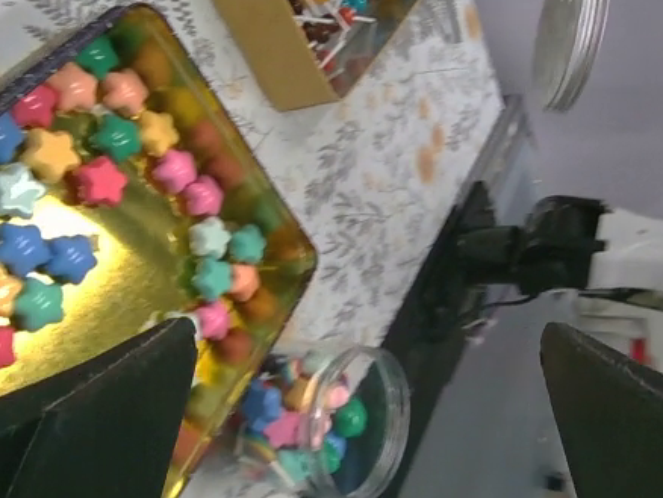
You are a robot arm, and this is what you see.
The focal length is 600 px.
What's the depth of pixel <524, 108> in this frame? In inches, please. about 31.8 in
From where this photo was taken, how far away is pixel <64, 93>? In inches, please. about 10.8 in
dist pixel <64, 93> to pixel <460, 189>? In inches, please. about 18.0 in
From the camera, how far is pixel <388, 289>? In inches, please. about 20.4 in
Give me the range from the camera to pixel <136, 12>. In inches, please. about 10.6 in
